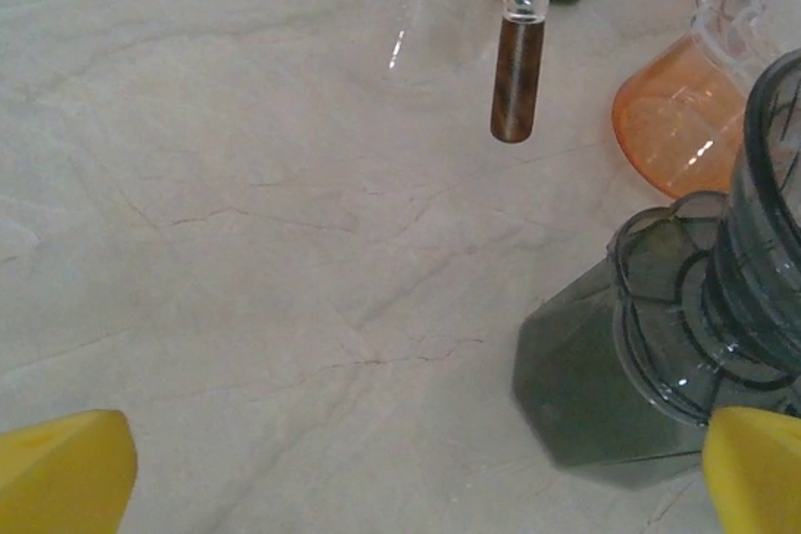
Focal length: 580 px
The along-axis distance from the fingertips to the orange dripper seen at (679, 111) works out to 10 inches.
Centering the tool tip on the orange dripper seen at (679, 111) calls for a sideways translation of 6 inches to the right.
